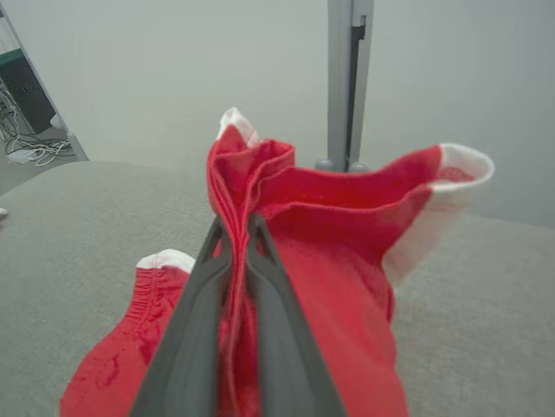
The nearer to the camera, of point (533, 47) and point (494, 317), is point (494, 317).
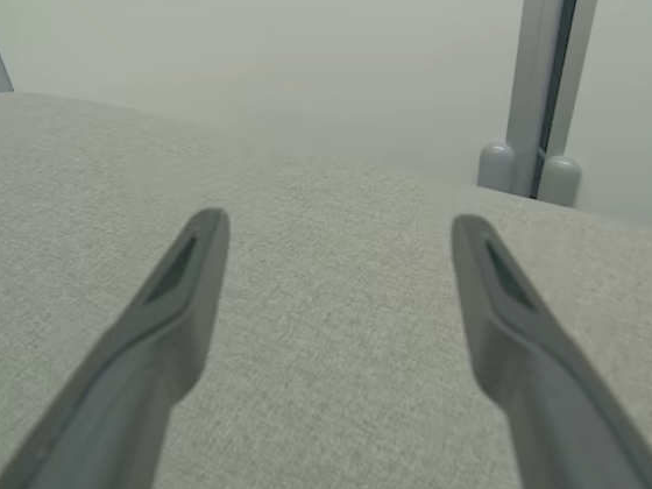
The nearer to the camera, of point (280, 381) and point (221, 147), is point (280, 381).
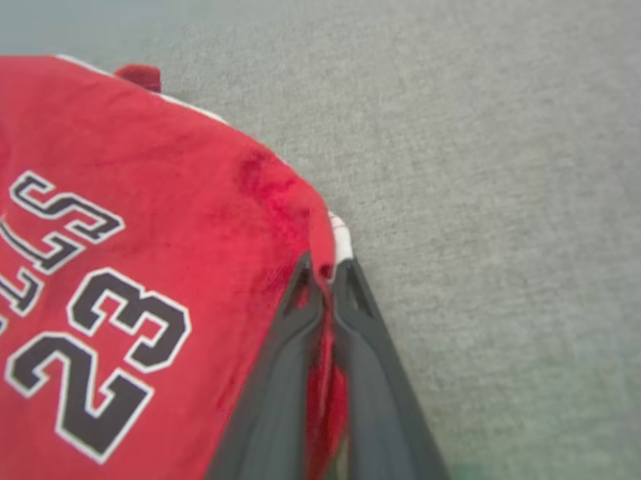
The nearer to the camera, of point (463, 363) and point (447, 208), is point (463, 363).
